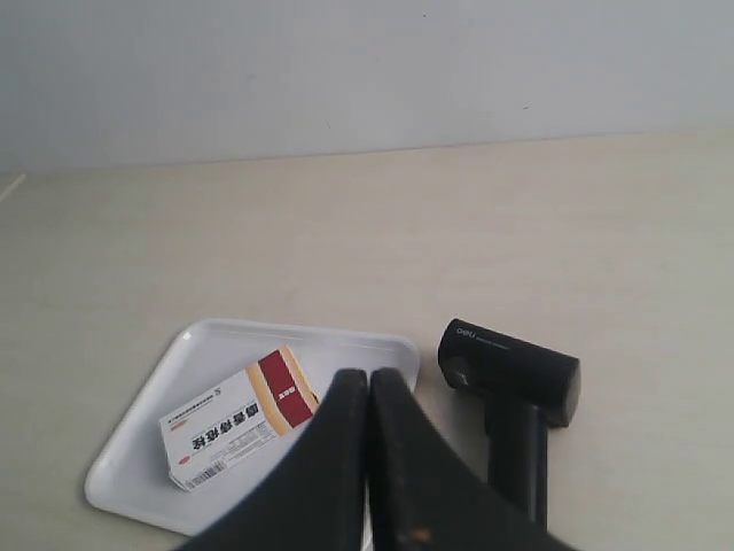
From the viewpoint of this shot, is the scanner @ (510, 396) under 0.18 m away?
no
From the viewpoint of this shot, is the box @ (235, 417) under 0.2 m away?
no
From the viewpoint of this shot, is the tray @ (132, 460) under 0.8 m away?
yes
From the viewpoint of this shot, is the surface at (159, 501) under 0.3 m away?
no
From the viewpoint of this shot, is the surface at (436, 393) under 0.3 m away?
no
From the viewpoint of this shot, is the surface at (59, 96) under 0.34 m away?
no
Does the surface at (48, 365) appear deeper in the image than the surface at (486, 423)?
yes
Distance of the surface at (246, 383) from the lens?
0.452 m
